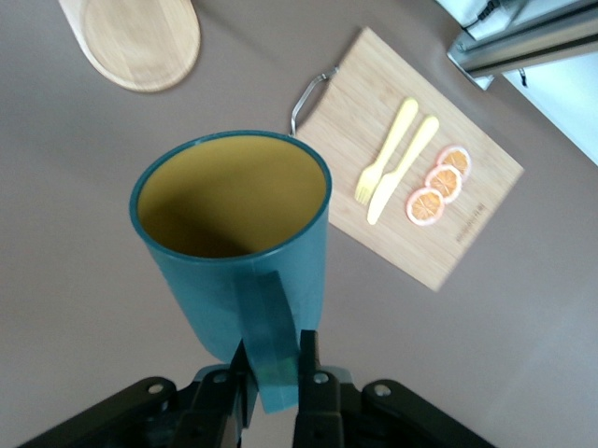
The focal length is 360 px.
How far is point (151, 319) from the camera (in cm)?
51.5
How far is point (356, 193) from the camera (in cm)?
51.6
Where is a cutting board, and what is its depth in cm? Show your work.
Position in the image: (346, 128)
Edge pixels: (347, 234), (444, 98)
Span in the image = sqrt((444 - 347)^2 + (234 - 98)^2) = 167 px
True span ≈ 23.8 cm
Distance from the camera = focal length * true span / span in the image = 360 * 23.8 / 167 = 51.3 cm
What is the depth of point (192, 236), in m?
0.175
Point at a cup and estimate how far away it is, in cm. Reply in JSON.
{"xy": [229, 209], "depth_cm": 18.5}
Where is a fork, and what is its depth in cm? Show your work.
Position in the image: (370, 176)
Edge pixels: (357, 201), (413, 99)
Span in the image = sqrt((413 - 357)^2 + (201 - 99)^2) = 116 px
True span ≈ 15.9 cm
Distance from the camera = focal length * true span / span in the image = 360 * 15.9 / 116 = 49.3 cm
